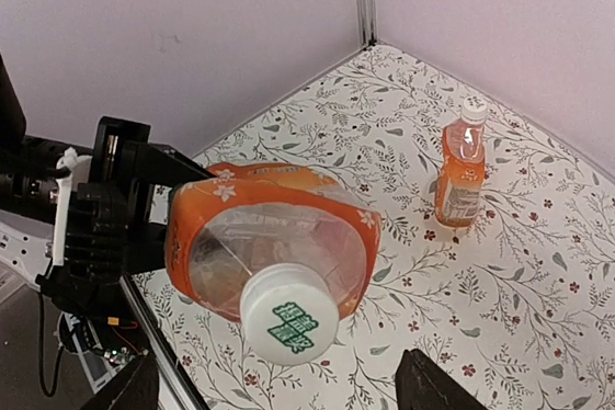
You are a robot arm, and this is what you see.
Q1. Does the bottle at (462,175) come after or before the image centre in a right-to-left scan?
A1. before

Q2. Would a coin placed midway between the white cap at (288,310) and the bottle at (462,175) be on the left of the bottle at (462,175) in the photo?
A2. yes

